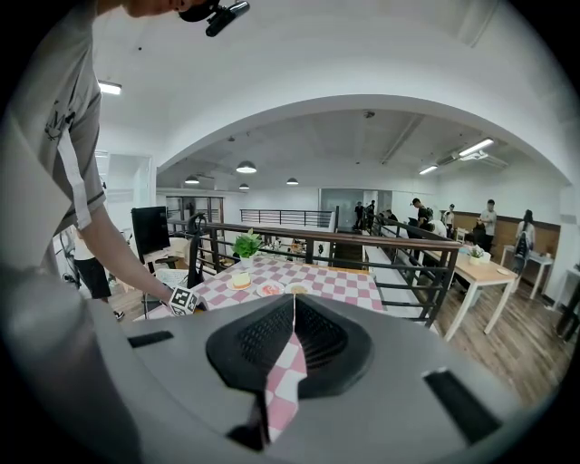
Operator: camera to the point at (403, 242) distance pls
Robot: Approximately 35.6 inches.
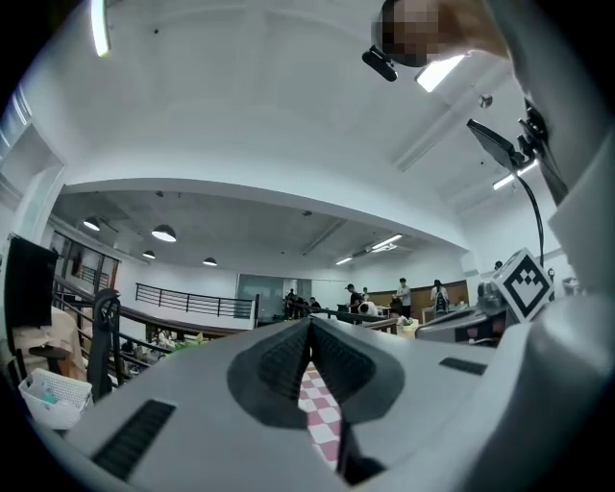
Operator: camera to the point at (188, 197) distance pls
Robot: Approximately 120.7 inches.
